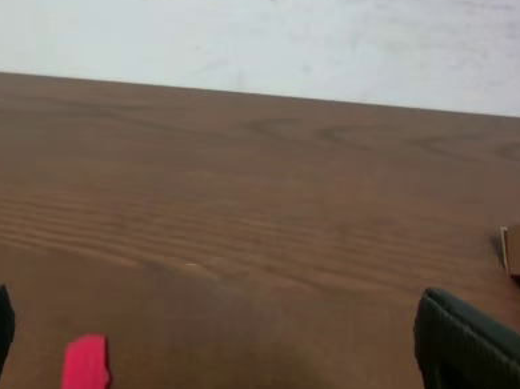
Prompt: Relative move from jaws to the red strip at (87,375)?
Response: 2.8 inches to the left, 5.9 inches down, 3.8 inches forward

